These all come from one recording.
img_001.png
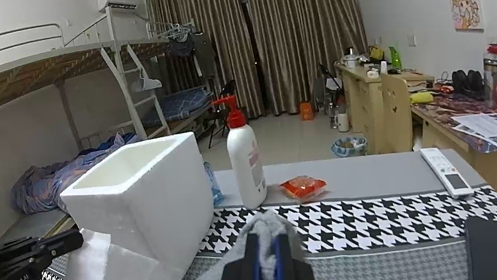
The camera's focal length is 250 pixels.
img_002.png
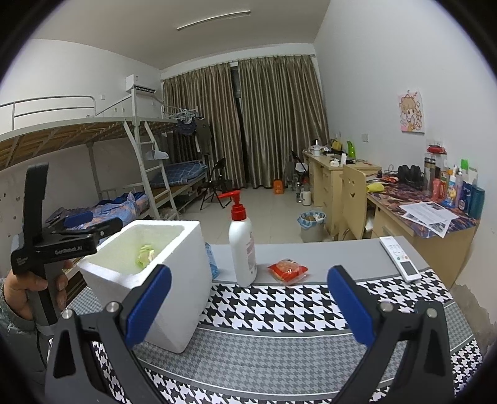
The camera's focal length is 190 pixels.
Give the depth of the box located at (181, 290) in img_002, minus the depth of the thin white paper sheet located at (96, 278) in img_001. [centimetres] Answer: 7.3cm
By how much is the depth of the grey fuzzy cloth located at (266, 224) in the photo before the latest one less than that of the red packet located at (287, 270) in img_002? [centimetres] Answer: 25.5cm
